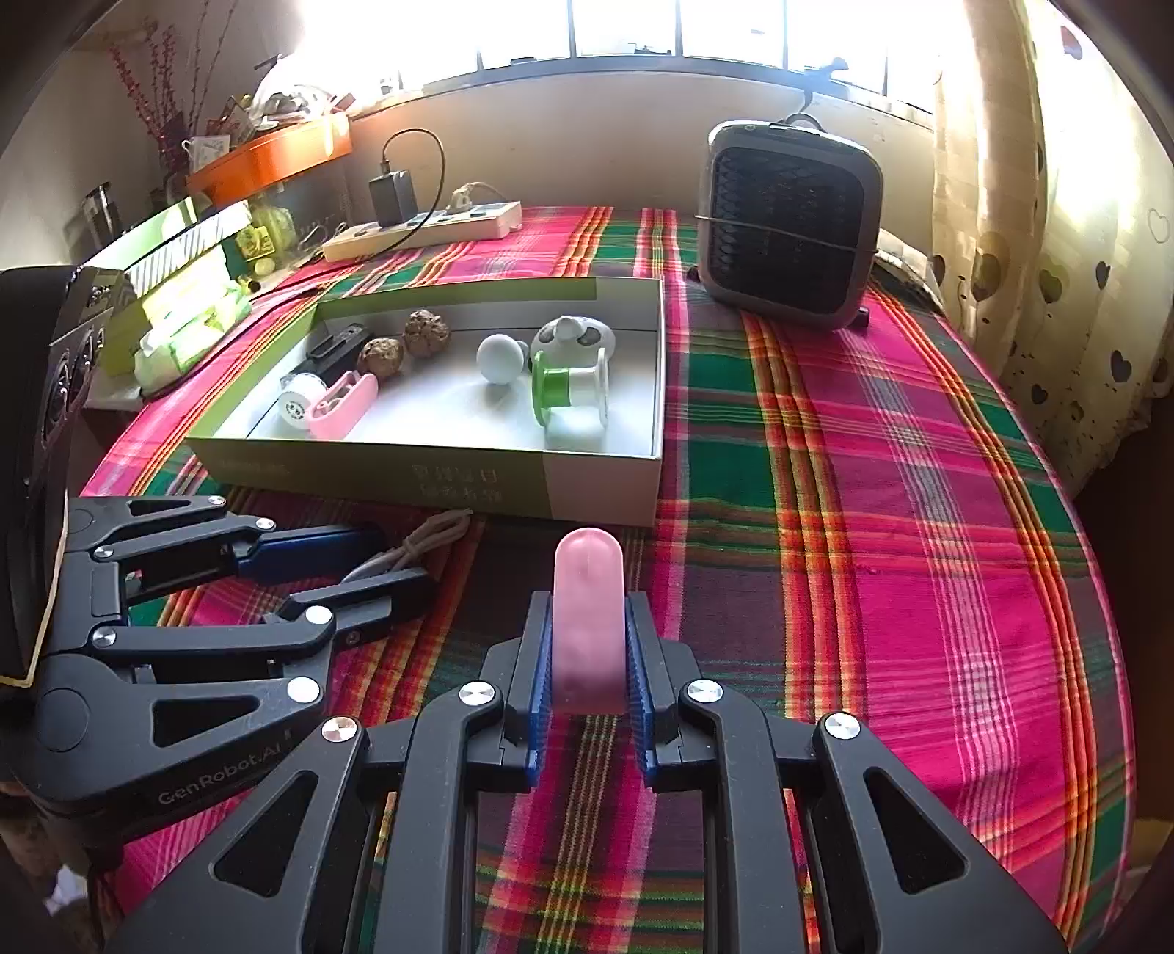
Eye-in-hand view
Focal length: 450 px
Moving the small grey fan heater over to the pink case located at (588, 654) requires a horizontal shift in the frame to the left.
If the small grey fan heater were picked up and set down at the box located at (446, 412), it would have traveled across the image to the left.
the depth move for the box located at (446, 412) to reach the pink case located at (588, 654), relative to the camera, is closer
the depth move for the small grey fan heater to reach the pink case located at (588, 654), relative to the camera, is closer
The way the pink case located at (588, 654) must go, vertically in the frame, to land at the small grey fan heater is up.
